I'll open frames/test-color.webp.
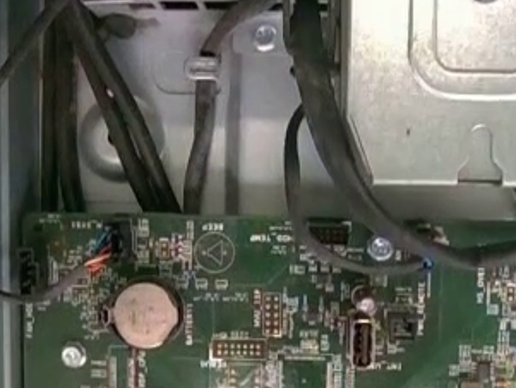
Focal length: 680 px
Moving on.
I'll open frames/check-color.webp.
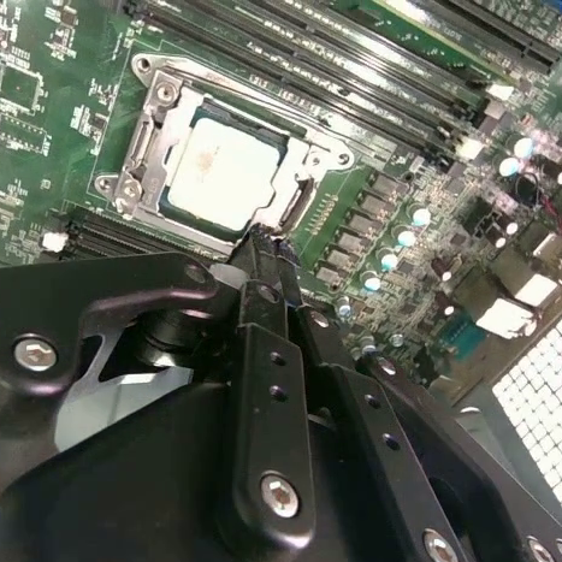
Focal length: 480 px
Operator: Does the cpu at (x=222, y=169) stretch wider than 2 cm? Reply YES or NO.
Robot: YES.
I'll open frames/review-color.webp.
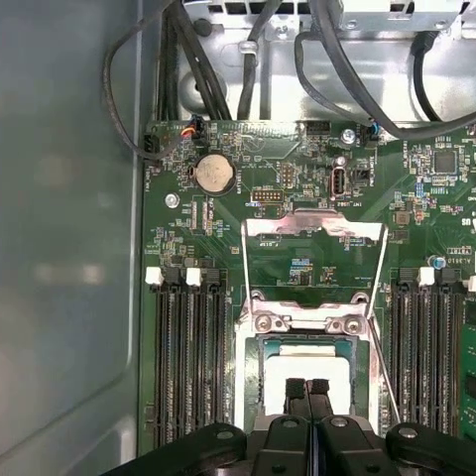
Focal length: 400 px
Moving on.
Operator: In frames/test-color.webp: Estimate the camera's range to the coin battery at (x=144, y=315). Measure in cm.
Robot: 20.5 cm.
